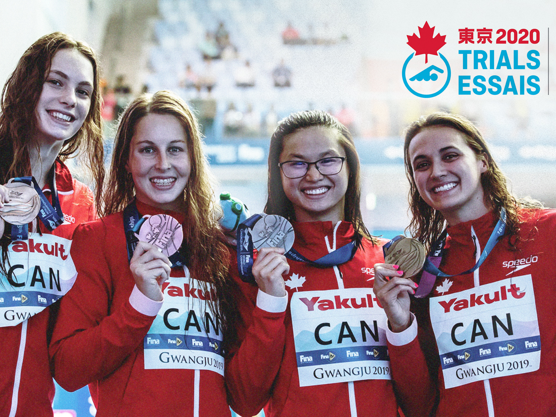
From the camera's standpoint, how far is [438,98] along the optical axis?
3145 millimetres

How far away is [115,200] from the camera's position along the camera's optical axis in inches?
85.5

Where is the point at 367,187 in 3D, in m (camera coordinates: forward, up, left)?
(5.25, 0.19, -0.80)

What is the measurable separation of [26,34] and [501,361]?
3.87 metres

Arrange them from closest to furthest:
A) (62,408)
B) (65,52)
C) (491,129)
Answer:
(65,52) < (62,408) < (491,129)

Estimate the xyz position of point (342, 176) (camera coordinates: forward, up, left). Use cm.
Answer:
(216, 12, -24)

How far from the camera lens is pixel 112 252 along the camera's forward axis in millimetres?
1928

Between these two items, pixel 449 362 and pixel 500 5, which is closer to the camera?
pixel 449 362

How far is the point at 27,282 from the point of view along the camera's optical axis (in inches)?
73.3

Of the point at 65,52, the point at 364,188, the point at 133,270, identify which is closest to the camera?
the point at 133,270

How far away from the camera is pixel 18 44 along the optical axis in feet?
13.6

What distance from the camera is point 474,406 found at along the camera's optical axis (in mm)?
1931

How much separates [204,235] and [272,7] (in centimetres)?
736

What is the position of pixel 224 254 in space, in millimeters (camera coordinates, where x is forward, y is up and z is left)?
(2101, -167, 195)

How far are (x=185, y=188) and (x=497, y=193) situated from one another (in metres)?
1.17

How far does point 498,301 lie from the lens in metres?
2.00

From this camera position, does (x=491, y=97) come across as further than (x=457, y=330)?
Yes

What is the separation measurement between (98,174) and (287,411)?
119 centimetres

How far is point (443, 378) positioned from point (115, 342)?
112 cm

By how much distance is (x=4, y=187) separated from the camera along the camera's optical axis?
5.74 feet

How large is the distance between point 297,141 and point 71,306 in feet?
3.28

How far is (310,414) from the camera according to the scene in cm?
187
